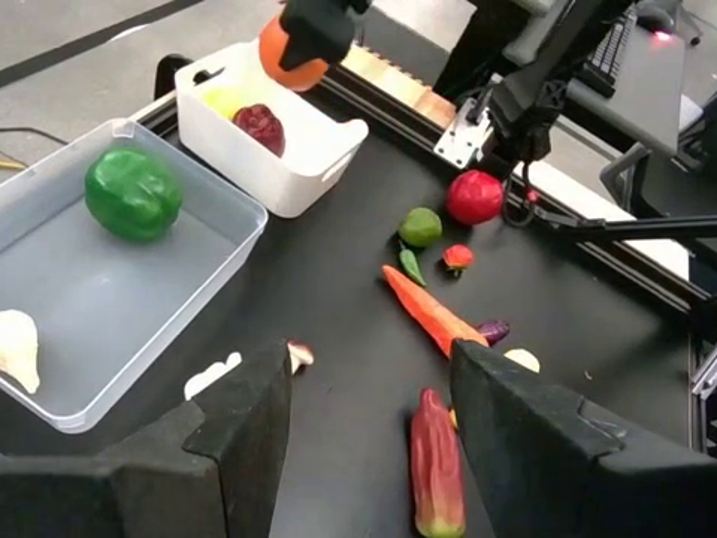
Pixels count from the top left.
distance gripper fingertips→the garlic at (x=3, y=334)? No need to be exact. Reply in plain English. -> 36 cm, roughly.
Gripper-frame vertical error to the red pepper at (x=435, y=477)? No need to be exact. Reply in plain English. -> That's 25 cm down, gripper frame.
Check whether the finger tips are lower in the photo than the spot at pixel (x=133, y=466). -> No.
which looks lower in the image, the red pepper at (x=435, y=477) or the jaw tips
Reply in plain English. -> The red pepper at (x=435, y=477) is lower in the image.
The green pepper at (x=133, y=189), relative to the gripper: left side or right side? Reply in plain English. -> That's left.
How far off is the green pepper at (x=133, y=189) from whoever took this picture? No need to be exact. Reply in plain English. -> Its depth is about 43 cm.
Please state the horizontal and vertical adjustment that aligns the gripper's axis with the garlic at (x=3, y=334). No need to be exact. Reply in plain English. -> Shift 26 cm left and 11 cm down.
